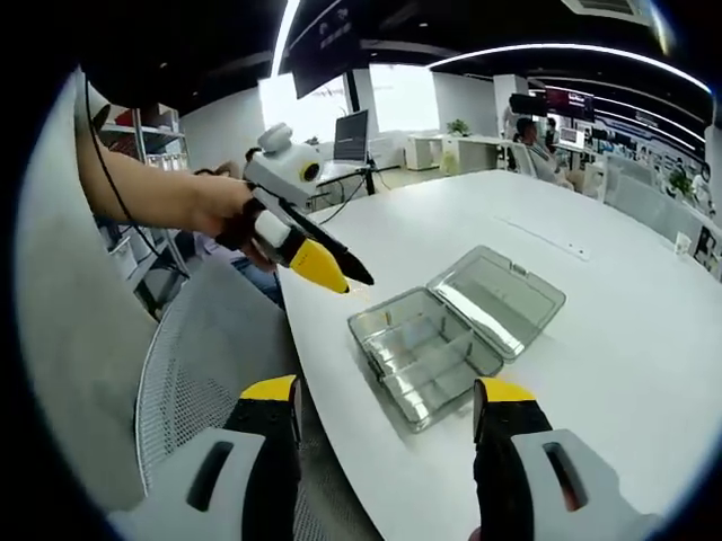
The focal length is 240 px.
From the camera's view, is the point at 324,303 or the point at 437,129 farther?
the point at 437,129

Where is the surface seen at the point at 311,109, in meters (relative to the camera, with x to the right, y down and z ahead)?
(-1.136, -2.754, 3.173)

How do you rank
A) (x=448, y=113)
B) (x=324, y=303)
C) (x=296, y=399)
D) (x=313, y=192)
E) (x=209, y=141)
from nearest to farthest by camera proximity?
1. (x=296, y=399)
2. (x=313, y=192)
3. (x=324, y=303)
4. (x=209, y=141)
5. (x=448, y=113)

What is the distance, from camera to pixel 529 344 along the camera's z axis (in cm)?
21.8

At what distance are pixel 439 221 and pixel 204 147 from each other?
420.0 cm

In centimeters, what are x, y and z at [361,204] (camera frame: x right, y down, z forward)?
(-6.5, -25.0, 82.9)

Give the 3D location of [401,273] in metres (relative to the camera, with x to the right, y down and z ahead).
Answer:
(0.040, -0.002, 0.446)

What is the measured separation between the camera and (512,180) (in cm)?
93.5

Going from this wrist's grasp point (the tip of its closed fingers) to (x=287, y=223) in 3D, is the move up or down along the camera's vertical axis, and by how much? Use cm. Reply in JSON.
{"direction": "up", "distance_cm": 9.5}

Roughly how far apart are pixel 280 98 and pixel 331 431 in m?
4.354

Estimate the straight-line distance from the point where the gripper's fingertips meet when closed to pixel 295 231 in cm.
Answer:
12.4

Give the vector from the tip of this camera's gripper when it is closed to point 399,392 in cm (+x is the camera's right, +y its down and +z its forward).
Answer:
(0.8, 6.0, 8.3)

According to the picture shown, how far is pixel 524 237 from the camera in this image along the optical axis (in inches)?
19.60

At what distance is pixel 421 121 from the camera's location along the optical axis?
4.055m

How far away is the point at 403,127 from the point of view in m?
4.032

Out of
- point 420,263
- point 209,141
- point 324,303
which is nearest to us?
point 324,303

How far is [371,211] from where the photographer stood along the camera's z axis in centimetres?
75.6

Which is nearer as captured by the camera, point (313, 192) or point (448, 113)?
point (313, 192)

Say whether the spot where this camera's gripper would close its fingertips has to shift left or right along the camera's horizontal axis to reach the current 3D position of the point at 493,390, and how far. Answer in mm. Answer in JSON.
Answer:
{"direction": "right", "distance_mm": 38}

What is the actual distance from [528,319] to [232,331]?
36.7 centimetres

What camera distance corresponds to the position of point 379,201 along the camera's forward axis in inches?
32.99

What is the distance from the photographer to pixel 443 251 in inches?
19.23

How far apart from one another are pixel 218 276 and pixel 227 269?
28mm

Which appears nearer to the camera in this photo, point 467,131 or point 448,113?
point 467,131

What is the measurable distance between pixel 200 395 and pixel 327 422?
5.63 inches

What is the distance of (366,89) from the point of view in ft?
11.024

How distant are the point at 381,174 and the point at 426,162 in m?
0.921
